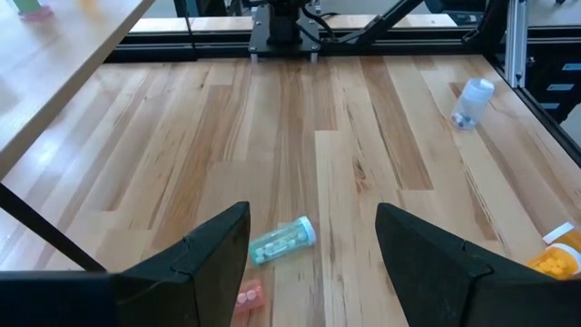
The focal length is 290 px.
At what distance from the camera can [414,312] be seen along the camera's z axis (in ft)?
0.268

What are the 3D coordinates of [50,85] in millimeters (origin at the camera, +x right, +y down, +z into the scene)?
(-186, -61, 223)

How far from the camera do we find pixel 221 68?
511 mm

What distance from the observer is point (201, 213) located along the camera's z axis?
1.028ft

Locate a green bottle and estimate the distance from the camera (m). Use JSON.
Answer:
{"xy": [282, 241], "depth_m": 0.275}

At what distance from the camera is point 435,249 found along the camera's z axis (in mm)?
72

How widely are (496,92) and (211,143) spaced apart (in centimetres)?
43.3

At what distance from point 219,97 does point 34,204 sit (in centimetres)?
26.2

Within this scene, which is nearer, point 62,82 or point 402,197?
point 62,82

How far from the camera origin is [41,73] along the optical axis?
0.235 m

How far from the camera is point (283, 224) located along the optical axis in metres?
0.303

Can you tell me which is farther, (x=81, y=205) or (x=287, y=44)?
(x=287, y=44)

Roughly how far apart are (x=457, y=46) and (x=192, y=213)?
1.715 feet

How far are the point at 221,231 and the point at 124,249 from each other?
0.263 m

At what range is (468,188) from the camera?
32.9 cm

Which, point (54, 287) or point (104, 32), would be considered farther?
point (104, 32)

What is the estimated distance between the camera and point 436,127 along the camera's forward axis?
1.306ft

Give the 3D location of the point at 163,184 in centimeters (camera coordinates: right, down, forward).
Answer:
(-14.9, 2.2, 34.1)
